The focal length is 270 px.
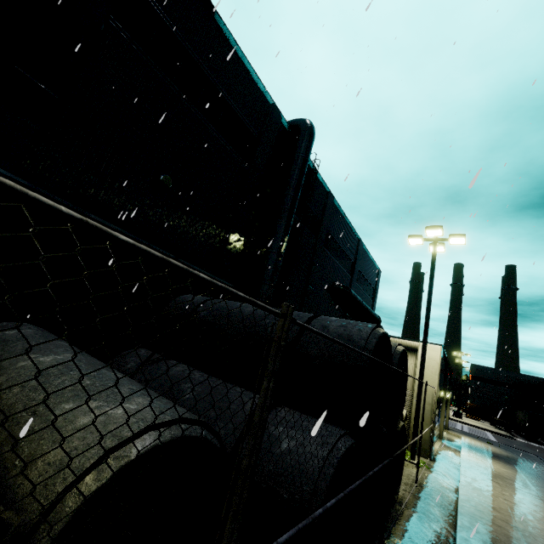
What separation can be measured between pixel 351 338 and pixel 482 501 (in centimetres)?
844

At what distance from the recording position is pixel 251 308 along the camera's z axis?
249 inches

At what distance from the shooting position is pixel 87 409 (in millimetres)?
2553

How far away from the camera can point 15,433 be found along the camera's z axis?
2420 millimetres

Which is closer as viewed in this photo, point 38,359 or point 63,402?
point 63,402

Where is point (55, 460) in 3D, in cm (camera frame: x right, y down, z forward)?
(-163, 142, 205)

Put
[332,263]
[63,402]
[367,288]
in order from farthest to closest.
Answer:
1. [367,288]
2. [332,263]
3. [63,402]

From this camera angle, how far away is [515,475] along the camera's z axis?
42.3ft

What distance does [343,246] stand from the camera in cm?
2397

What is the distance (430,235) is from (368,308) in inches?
585

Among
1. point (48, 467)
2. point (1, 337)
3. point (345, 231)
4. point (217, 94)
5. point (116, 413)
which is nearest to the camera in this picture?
point (48, 467)

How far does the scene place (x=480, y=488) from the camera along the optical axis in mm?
9414

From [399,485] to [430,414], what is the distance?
6.76 m

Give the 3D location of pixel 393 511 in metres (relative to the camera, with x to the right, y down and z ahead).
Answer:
(2.84, 5.58, 6.34)

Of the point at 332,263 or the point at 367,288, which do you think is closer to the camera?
the point at 332,263

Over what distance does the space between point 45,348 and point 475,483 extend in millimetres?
13850

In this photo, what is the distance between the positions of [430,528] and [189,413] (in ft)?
22.9

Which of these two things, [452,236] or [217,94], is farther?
[452,236]

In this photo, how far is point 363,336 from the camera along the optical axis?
4.56 m

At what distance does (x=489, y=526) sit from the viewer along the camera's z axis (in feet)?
21.5

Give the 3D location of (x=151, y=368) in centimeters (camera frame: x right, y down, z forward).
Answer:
(-257, 206, 582)

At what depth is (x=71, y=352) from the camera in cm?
414

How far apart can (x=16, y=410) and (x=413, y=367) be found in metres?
15.1
